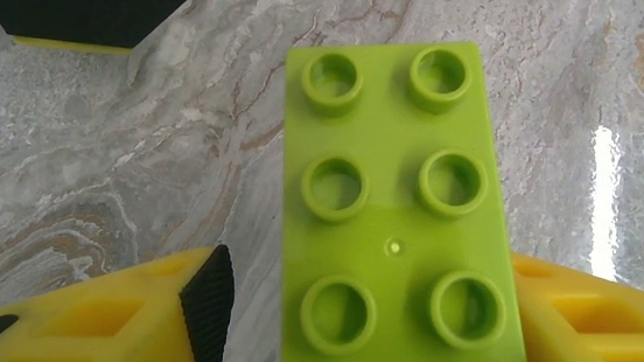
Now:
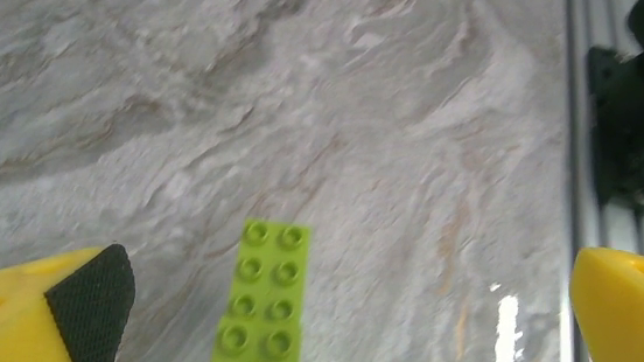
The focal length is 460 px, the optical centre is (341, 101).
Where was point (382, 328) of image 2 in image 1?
[569, 223]
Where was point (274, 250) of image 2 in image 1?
[390, 124]
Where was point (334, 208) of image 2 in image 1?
[442, 37]
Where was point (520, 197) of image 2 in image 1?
out of view
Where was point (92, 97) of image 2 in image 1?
out of view
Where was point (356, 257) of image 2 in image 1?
[497, 111]
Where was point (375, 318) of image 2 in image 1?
[552, 207]
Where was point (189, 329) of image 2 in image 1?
[240, 269]
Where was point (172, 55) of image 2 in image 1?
out of view
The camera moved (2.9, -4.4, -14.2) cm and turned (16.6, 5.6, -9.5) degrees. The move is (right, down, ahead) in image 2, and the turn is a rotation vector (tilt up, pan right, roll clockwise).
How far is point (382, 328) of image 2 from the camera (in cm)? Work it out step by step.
In image 1: (569, 223)
Lens distortion: small
Without the rotation = (569, 223) rotated by (-16.6, -5.6, 9.5) degrees = (506, 411)
Disparity in x = 506 - 382 = 124 px
Pixels from centre = 506 - 341 = 165 px
Depth = (focal length × move right - pixels from centre × move ahead) / disparity = (460 × 2.9 - 165 × (-14.2)) / 124 = (1334 - (-2343)) / 124 = 3677 / 124 = 29.7 cm
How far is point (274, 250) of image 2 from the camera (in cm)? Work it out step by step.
In image 1: (390, 124)
Lens distortion: small
Without the rotation = (390, 124) rotated by (-16.6, -5.6, 9.5) degrees = (330, 267)
Disparity in x = 330 - 274 = 56 px
Pixels from centre = 330 - 341 = -11 px
Depth = (focal length × move right - pixels from centre × move ahead) / disparity = (460 × 2.9 - (-11) × (-14.2)) / 56 = (1334 - 156.2) / 56 = 1177.8 / 56 = 21.0 cm
